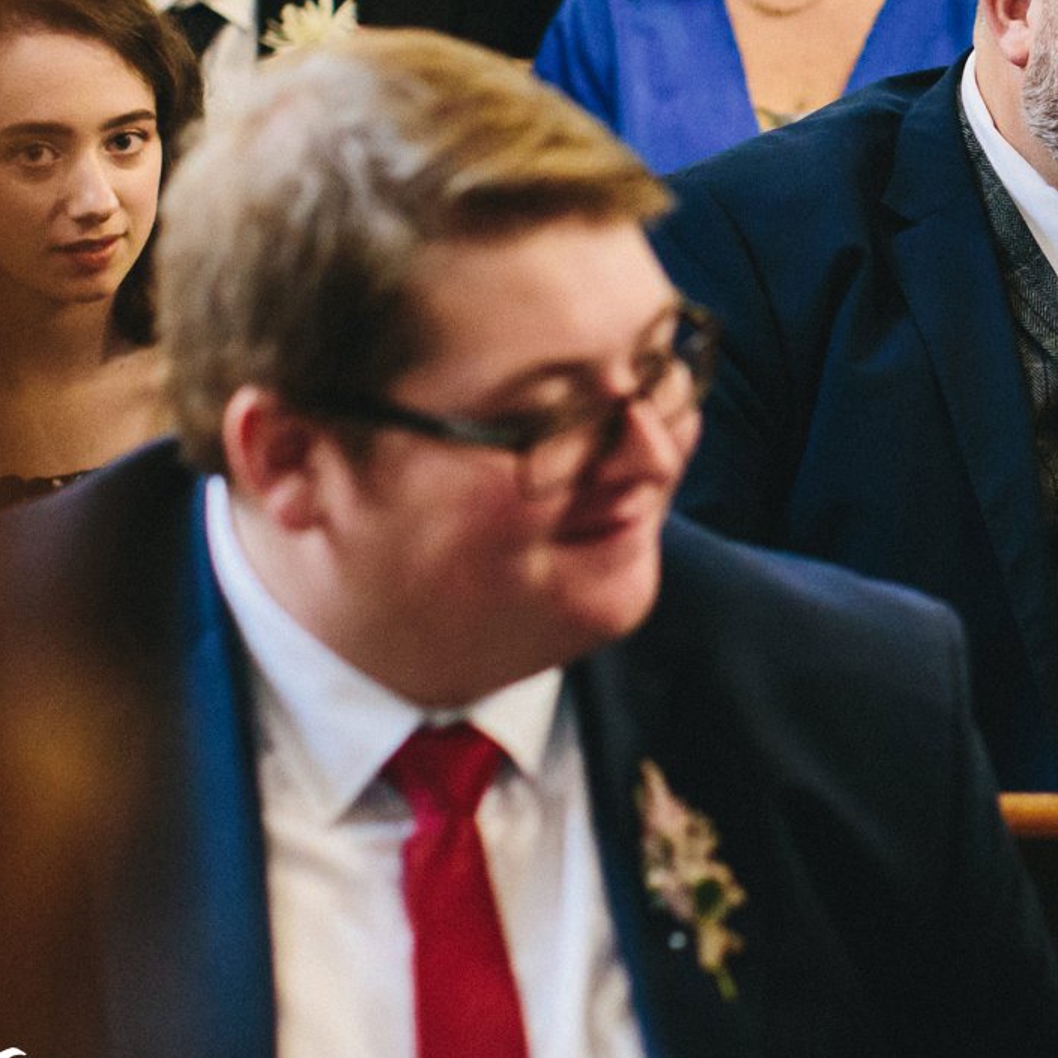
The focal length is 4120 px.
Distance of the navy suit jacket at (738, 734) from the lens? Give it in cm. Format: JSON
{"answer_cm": 163.8}
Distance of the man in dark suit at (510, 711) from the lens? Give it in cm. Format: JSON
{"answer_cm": 160.2}
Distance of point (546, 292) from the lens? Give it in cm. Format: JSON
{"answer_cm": 151.6}
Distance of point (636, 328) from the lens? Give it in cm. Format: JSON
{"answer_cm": 153.1}
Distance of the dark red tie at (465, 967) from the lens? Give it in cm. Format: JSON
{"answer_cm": 157.4}
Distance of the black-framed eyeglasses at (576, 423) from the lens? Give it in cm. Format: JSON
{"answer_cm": 151.9}
